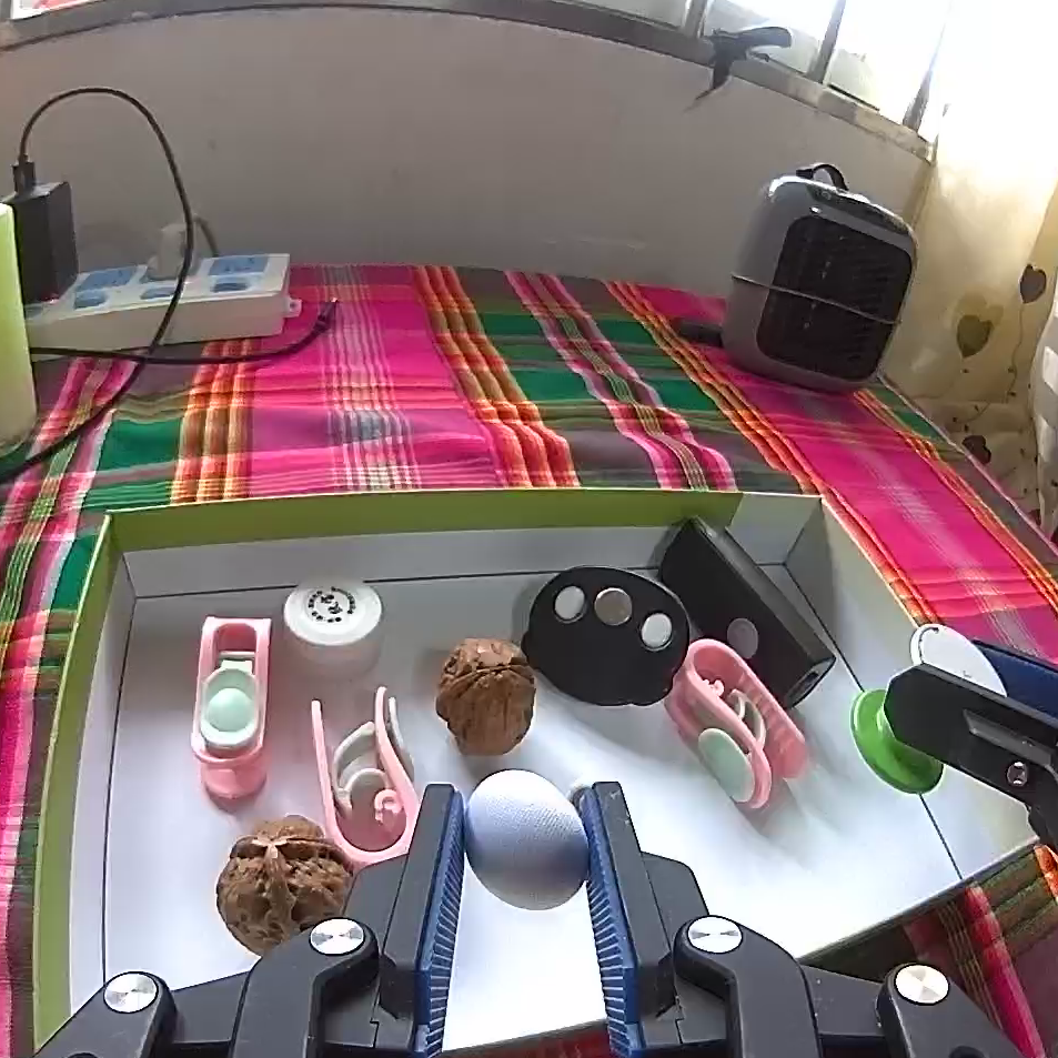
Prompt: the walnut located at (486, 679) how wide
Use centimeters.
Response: 2.3

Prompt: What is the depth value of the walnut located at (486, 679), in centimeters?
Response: 15.9

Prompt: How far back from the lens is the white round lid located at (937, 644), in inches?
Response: 5.8

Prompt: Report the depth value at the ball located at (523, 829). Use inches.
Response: 4.3

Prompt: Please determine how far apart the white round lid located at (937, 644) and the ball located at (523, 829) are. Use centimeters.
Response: 11.3

